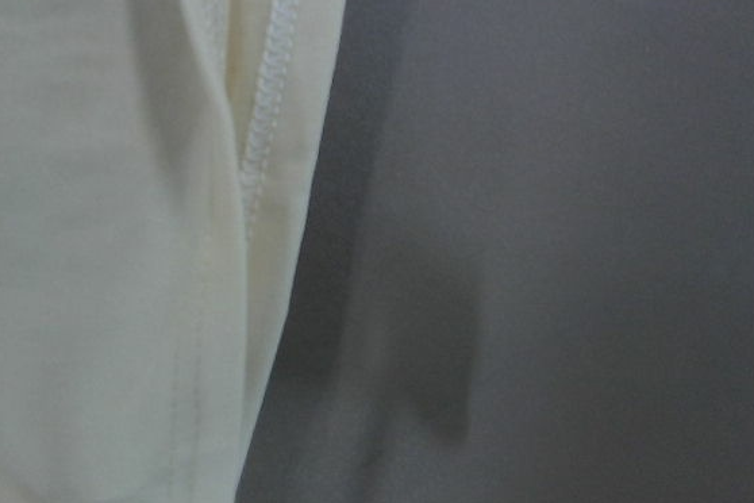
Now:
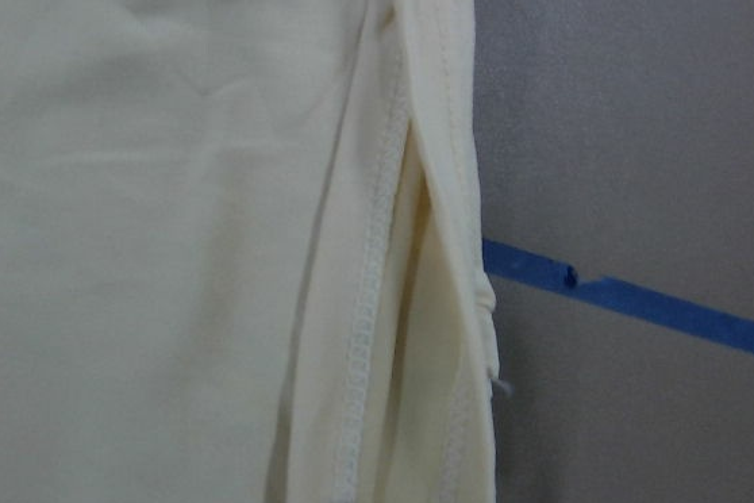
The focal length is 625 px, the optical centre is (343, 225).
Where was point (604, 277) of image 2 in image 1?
out of view
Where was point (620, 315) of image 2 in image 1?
out of view
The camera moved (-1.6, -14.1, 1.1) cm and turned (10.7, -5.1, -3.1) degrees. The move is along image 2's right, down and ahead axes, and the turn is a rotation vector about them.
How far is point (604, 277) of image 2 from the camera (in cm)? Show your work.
In image 1: out of view, so can't triangulate
Depth ≈ 19.5 cm
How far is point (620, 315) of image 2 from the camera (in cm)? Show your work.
In image 1: out of view, so can't triangulate
Depth ≈ 19.4 cm
